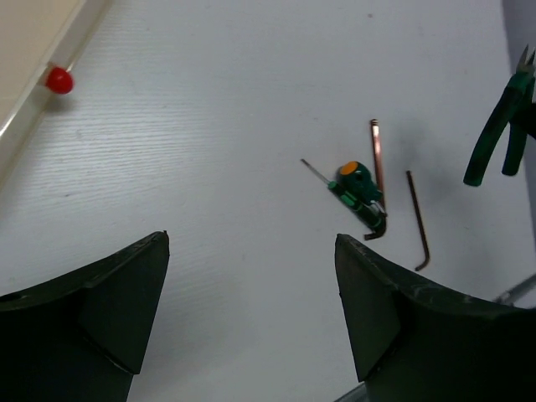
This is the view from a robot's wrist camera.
What's the distance from my viewpoint to the tiny red knob?
23.4 centimetres
right of the claw: the tiny red knob?
no
